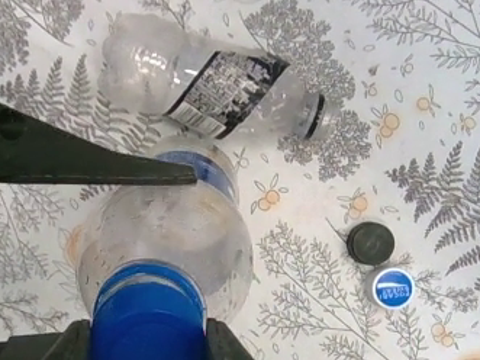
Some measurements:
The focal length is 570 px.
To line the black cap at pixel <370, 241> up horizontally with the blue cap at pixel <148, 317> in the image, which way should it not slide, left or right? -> right
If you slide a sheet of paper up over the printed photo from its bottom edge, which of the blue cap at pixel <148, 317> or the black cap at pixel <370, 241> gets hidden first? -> the blue cap
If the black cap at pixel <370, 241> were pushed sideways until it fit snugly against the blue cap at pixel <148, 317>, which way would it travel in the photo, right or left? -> left
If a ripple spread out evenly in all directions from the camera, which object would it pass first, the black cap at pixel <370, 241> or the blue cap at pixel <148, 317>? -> the blue cap
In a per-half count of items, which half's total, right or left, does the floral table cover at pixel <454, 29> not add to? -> left
